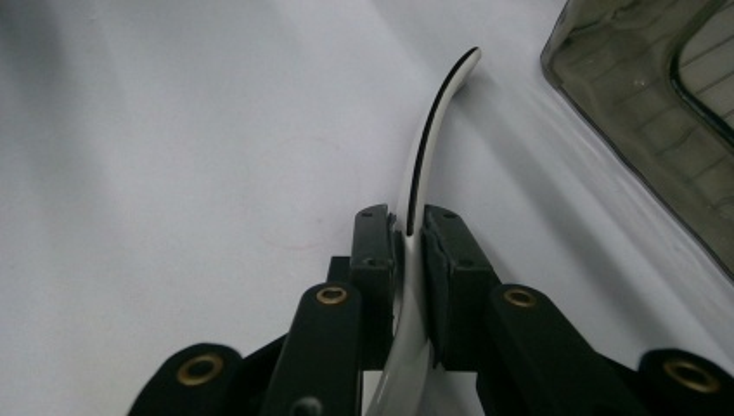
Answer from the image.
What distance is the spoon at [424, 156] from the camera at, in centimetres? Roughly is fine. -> Its depth is about 11 cm.
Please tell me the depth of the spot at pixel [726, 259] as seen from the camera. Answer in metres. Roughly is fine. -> Its depth is about 0.10 m.
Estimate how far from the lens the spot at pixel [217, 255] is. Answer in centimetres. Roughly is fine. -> I'd say 12 cm.
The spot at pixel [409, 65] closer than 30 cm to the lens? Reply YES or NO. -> YES
